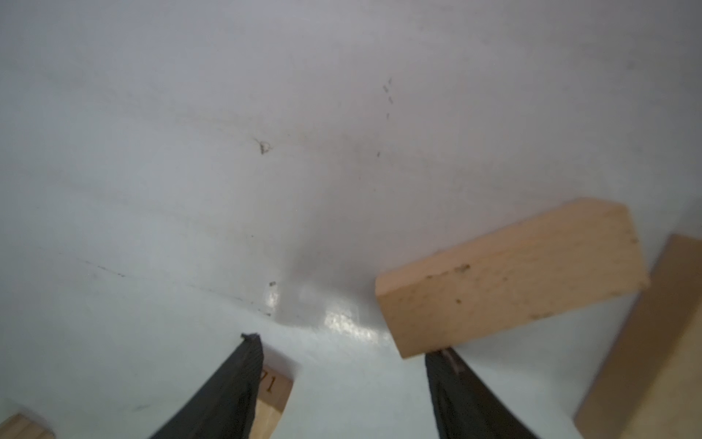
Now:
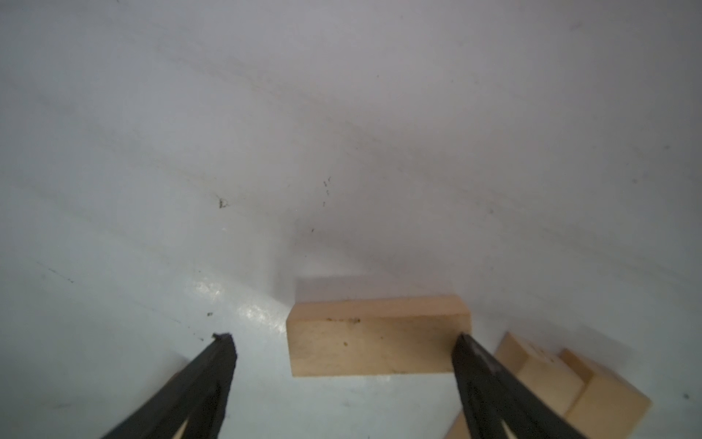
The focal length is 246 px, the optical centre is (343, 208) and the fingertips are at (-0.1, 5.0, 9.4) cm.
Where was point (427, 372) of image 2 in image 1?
[583, 304]
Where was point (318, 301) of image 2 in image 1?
[405, 264]
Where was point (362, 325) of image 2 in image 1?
[474, 271]
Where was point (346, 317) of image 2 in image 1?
[450, 268]
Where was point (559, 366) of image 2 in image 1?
out of view
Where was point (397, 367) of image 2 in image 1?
[537, 311]
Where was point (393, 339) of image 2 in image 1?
[522, 276]
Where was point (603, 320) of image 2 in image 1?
out of view
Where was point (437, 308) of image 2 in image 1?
[574, 217]
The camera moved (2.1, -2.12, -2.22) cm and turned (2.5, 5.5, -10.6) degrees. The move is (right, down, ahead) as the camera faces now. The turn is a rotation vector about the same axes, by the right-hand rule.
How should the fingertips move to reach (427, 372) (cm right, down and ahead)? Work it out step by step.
In image 1: (583, 304)
Lens distortion: small
Without the rotation = (583, 304) rotated by (-2.5, -5.5, 10.6) degrees = (524, 347)
Disparity in x = 524 − 427 = 97 px
Pixels from centre = 524 − 343 = 181 px
Depth = (focal length × move right − pixels from centre × move ahead) / disparity = (246 × 2.1 − 181 × (-2.22)) / 97 = (516.6 − (-401.82)) / 97 = 918.42 / 97 = 9.5 cm
Right of the camera ≈ 3.3 cm
Down from the camera ≈ 5.9 cm
From the fingertips = (right, down, depth) − fingertips = (3.3, 5.9, 9.5) − (-0.1, 5.0, 9.4) = (3.4, 0.9, 0.1) cm
Is that point where the fingertips would close? maybe
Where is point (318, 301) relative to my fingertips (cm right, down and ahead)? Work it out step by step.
In image 1: (405, 264)
Lens distortion: small
Without the rotation = (405, 264) rotated by (-2.5, -5.5, 10.6) degrees = (369, 283)
Disparity in x = 369 − 318 = 51 px
Pixels from centre = 369 − 343 = 26 px
Depth = (focal length × move right − pixels from centre × move ahead) / disparity = (246 × 2.1 − 26 × (-2.22)) / 51 = (516.6 − (-57.72)) / 51 = 574.32 / 51 = 11.3 cm
Right of the camera ≈ -1.1 cm
Down from the camera ≈ 4.0 cm
From the fingertips = (right, down, depth) − fingertips = (-1.1, 4.0, 11.3) − (-0.1, 5.0, 9.4) = (-1.0, -1.0, 1.9) cm
Is that point where the fingertips would close? no
